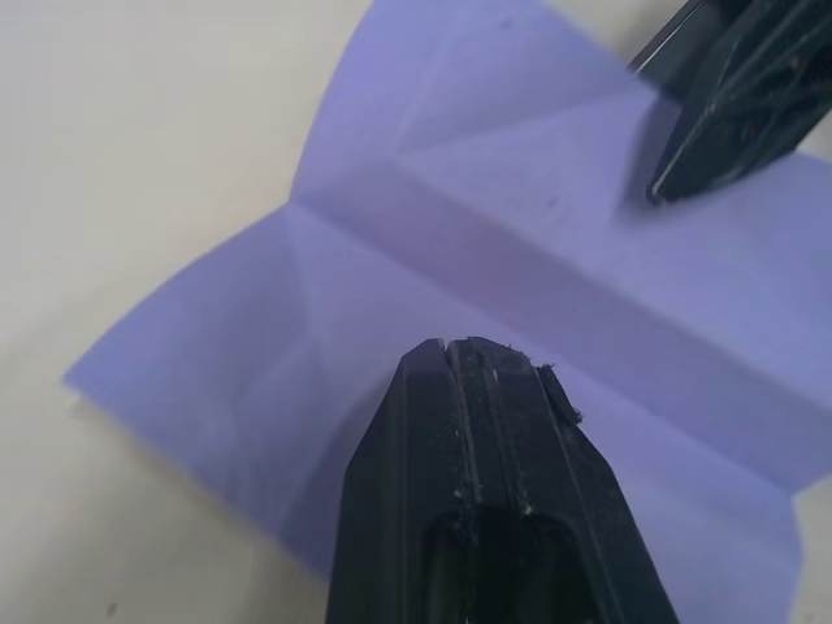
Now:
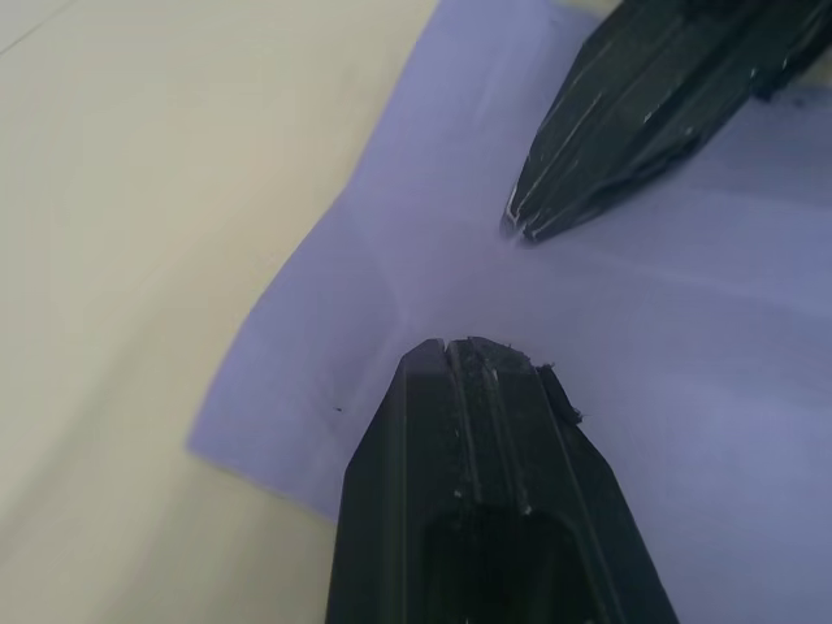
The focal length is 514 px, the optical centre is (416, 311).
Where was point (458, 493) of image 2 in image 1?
on the gripper
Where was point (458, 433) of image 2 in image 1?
on the gripper
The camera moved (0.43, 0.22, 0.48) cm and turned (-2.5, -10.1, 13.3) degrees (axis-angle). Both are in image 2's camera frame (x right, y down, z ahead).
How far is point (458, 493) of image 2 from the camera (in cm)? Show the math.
Match in image 1: it moves with the camera, so can't triangulate
Estimated depth ≈ 5.5 cm
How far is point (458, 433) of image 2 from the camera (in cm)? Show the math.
Match in image 1: it moves with the camera, so can't triangulate
Estimated depth ≈ 6.2 cm
